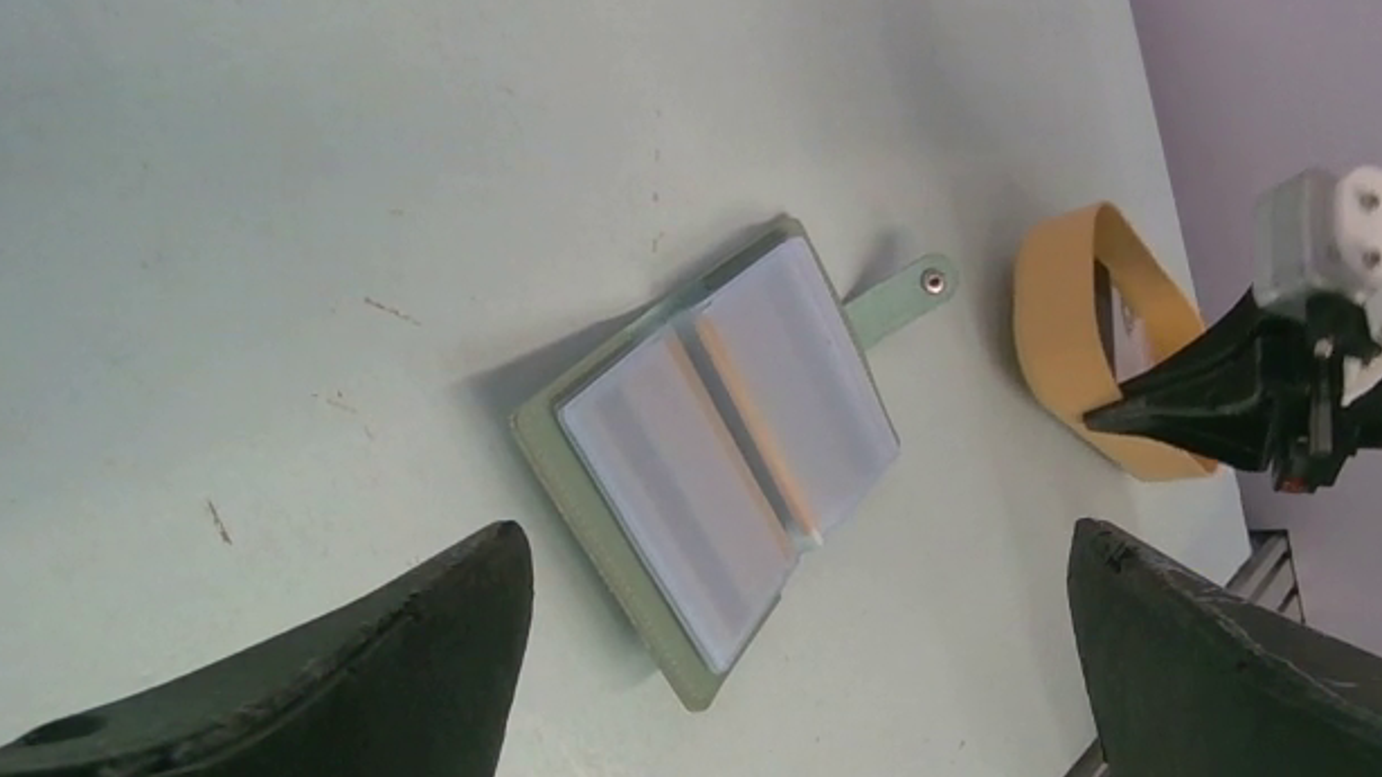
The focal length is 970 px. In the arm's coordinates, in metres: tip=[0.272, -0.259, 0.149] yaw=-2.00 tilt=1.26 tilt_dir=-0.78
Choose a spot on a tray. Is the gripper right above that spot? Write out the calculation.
Tray: pixel (1077, 323)
Going straight down, the gripper lands at: (390, 584)
Error right in the picture ≈ 0.274 m
Error up in the picture ≈ 0.127 m
Picture right, in the arm's axes = (cos(yaw), sin(yaw)) = (cos(-2.00), sin(-2.00)) = (-0.416, -0.909)
Picture up, in the arm's axes = (-sin(yaw), cos(yaw)) = (0.909, -0.416)
Move = error right × picture right + error up × picture up = 0.274 × (-0.416, -0.909) + 0.127 × (0.909, -0.416) = (0.001, -0.302) m
Goal = tip + move = (0.272, -0.259) + (0.001, -0.302) = (0.273, -0.561) m
Distance to move = √(0.001² + (-0.302)²) = 0.302 m
Lined up (within 0.02 m)? 0.302 ≥ 0.02, so no
